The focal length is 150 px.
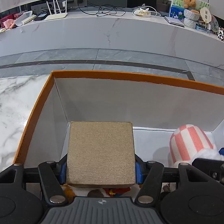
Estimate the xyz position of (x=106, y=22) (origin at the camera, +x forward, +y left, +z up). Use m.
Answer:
(1.033, 0.035, 0.711)

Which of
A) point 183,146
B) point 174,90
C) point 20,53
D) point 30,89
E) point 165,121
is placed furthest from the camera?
point 20,53

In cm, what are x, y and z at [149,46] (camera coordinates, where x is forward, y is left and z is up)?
(116.7, -32.4, 56.1)

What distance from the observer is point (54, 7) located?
41.48 inches

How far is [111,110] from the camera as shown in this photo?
0.220 metres

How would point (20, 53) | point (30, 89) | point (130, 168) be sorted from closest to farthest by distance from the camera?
point (130, 168)
point (30, 89)
point (20, 53)

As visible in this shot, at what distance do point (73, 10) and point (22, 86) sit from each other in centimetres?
116.5

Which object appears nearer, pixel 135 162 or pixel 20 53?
pixel 135 162

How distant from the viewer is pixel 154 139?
9.62 inches

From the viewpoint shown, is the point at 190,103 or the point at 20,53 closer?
the point at 190,103

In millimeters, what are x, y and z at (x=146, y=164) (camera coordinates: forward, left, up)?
(108, -27, -40)

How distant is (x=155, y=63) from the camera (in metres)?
1.110

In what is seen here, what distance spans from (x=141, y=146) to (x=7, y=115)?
0.921ft

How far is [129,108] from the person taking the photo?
8.45 inches

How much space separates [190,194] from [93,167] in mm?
77

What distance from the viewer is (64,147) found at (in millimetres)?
228

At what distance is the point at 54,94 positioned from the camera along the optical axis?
182 mm

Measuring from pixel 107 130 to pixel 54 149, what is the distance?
10.1 cm

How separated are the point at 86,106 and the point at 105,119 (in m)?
0.041

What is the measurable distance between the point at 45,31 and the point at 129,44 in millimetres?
735

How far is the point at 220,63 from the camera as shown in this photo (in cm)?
115.0

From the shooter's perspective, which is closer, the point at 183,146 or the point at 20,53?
the point at 183,146

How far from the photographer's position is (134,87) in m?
0.185
